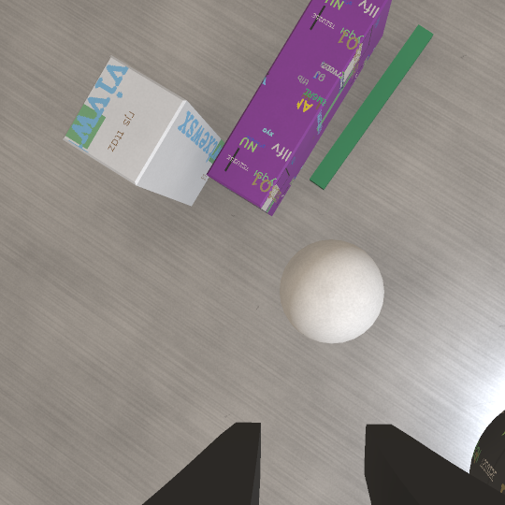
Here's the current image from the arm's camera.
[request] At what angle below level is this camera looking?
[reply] roughly 81°
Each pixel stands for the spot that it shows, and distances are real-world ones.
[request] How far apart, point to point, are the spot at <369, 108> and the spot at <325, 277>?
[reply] roughly 86 mm
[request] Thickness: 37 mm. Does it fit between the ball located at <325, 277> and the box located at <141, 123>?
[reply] yes
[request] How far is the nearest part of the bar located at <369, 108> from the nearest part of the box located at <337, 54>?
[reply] roughly 6 mm
